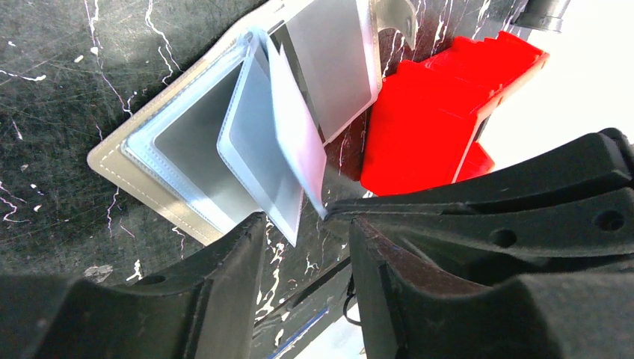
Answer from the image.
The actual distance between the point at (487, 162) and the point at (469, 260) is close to 0.233 meters.
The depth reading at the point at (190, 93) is 0.128 meters.
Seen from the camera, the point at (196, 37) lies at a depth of 0.124 meters.
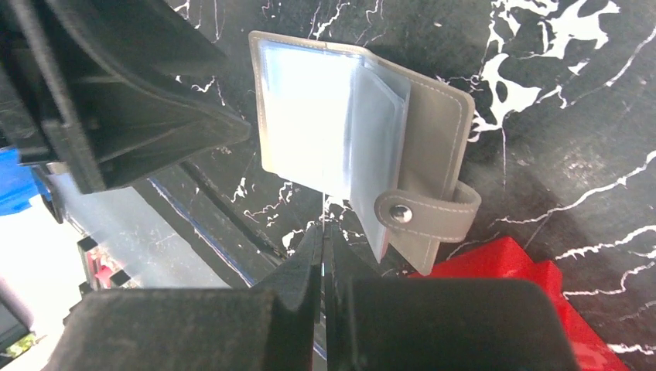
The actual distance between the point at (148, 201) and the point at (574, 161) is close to 0.466 meters.
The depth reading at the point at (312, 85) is 0.200 meters.
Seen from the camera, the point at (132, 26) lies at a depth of 0.171 meters.
